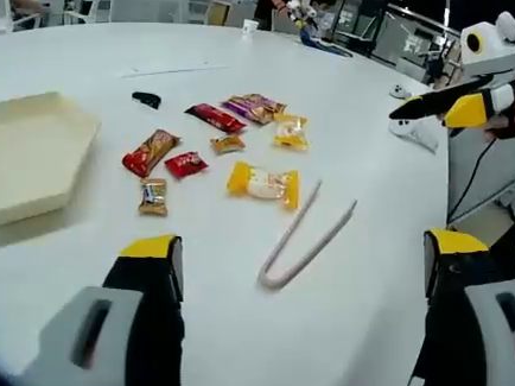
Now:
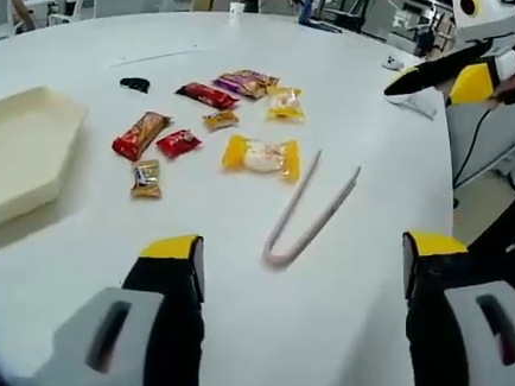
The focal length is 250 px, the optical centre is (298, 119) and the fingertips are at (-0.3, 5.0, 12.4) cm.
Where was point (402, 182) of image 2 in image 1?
[398, 214]
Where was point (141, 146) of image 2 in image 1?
[150, 164]
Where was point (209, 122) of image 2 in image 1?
[216, 146]
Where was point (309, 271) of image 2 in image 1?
[303, 294]
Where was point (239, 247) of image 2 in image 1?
[236, 269]
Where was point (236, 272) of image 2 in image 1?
[233, 291]
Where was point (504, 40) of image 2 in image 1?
[503, 76]
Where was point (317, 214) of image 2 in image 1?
[313, 242]
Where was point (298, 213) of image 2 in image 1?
[295, 240]
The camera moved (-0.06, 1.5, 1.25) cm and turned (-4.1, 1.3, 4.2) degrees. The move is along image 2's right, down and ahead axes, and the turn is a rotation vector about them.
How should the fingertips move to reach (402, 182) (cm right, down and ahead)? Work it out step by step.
In image 1: (398, 214)
Lens distortion: too large to triangulate
Depth by eye ≈ 27.8 cm
Right of the camera ≈ 12.6 cm
Down from the camera ≈ 7.7 cm
From the fingertips = (right, down, depth) - fingertips = (12.6, 7.7, 27.8) - (-0.3, 5.0, 12.4) = (12.9, 2.7, 15.4) cm
Is that point where the fingertips would close? no
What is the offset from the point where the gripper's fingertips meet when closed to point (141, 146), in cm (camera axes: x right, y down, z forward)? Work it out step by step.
In image 1: (150, 164)
Lens distortion: too large to triangulate
Depth by eye ≈ 20.7 cm
Right of the camera ≈ -15.2 cm
Down from the camera ≈ 2.7 cm
From the fingertips = (right, down, depth) - fingertips = (-15.2, 2.7, 20.7) - (-0.3, 5.0, 12.4) = (-14.9, -2.3, 8.3) cm
Is that point where the fingertips would close? no
